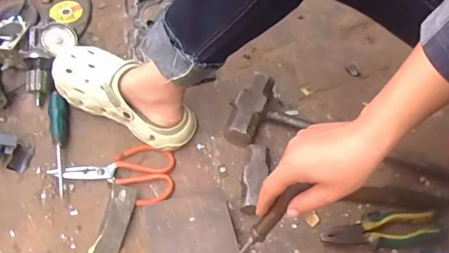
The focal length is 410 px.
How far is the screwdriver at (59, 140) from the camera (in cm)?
66.5
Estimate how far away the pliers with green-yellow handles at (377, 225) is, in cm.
63.0
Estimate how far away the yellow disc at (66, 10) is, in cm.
80.6
